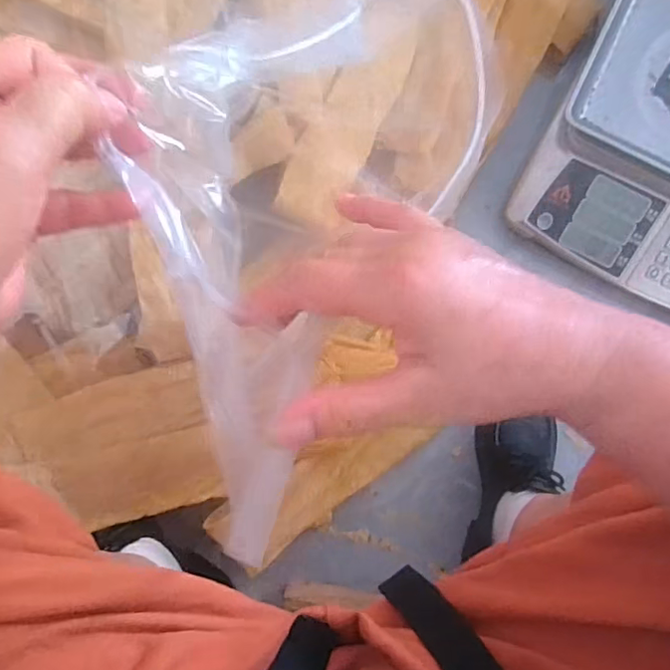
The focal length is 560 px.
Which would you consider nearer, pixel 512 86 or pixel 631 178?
pixel 631 178

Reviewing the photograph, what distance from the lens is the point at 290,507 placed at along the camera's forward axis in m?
0.60

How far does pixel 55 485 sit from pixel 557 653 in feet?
1.51

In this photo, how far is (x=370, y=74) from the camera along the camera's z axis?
67.1 centimetres

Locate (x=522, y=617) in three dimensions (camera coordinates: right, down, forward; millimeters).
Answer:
(119, 180, 334)

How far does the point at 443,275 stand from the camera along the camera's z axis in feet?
0.69

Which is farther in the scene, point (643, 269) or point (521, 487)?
point (643, 269)

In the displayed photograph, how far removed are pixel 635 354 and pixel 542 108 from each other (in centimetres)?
68.9

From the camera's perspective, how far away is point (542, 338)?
205 mm

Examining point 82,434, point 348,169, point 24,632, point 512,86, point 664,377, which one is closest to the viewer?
point 664,377

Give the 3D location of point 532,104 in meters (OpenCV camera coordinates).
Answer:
(0.270, -0.308, 0.790)

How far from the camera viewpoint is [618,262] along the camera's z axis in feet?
2.29

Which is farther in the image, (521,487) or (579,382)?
(521,487)

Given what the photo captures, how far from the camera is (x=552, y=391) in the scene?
0.672 ft

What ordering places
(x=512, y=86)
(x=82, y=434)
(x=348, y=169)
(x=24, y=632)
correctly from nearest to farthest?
(x=24, y=632)
(x=82, y=434)
(x=348, y=169)
(x=512, y=86)

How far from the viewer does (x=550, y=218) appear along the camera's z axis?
0.70 metres

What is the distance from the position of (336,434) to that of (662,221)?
2.049ft

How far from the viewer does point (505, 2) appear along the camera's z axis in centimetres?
75.0

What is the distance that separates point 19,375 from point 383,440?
384 mm

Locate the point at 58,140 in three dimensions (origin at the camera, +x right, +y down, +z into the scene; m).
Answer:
(-0.097, -0.067, 0.213)

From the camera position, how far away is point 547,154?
70.0cm

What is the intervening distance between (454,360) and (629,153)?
1.912ft

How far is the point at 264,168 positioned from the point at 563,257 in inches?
15.07
